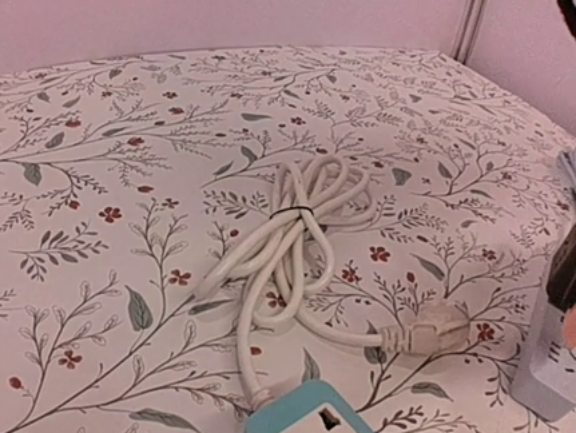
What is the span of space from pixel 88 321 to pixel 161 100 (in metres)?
0.292

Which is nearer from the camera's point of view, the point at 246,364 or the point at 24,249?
the point at 246,364

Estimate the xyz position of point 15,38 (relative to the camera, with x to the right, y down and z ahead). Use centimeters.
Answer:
(-32.9, -22.7, 46.1)

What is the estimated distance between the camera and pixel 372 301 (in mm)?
293

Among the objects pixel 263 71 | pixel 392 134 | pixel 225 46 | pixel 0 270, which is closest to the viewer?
pixel 0 270

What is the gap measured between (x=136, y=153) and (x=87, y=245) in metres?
0.121

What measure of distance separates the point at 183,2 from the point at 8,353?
50.2cm

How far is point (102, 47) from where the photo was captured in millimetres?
534

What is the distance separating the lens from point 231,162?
39.0 cm

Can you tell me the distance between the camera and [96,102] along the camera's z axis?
0.443m

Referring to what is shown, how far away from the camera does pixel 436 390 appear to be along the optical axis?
24.5 centimetres

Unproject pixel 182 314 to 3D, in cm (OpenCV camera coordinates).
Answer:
(-6.1, 5.8, 25.6)

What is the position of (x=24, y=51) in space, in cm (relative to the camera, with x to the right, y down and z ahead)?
(-32.4, -21.3, 47.8)

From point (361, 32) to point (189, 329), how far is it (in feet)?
2.120

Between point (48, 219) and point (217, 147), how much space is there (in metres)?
0.167

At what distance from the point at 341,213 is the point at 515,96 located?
563mm

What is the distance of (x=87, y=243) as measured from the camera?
0.284 m

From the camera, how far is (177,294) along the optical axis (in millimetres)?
267

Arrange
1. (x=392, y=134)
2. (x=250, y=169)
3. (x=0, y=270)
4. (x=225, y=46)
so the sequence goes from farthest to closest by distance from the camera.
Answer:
1. (x=225, y=46)
2. (x=392, y=134)
3. (x=250, y=169)
4. (x=0, y=270)

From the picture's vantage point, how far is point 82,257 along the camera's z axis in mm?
274

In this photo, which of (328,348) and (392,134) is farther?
(392,134)

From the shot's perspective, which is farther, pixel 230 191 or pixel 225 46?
pixel 225 46

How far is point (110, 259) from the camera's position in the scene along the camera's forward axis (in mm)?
277
